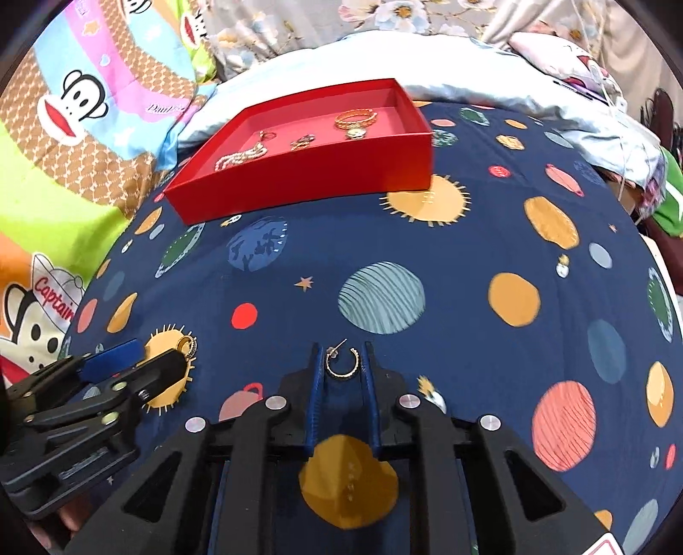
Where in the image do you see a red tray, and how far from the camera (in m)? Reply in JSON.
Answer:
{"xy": [299, 184], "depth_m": 0.199}

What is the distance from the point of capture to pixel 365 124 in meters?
0.288

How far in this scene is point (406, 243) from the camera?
170 mm

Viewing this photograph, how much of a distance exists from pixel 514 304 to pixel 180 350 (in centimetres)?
21.8

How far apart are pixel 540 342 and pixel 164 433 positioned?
0.766 feet

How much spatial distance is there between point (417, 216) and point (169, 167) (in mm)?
483

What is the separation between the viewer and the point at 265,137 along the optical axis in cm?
33.6

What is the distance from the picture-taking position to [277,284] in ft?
0.565

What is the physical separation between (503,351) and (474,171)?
0.167 metres

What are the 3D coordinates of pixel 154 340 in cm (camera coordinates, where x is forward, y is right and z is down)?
(16.6, -14.8, 4.1)

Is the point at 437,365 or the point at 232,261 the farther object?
the point at 232,261

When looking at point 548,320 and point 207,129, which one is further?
point 207,129

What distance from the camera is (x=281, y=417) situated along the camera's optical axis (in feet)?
0.243

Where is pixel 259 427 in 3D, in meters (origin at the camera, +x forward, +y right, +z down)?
(0.066, -0.024, 0.041)

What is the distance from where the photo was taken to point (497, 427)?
0.063m

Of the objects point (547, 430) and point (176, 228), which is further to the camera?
point (176, 228)

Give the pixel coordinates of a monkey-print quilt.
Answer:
(77, 107)

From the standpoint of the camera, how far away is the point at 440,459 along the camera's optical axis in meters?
0.054

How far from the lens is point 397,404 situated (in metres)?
0.077
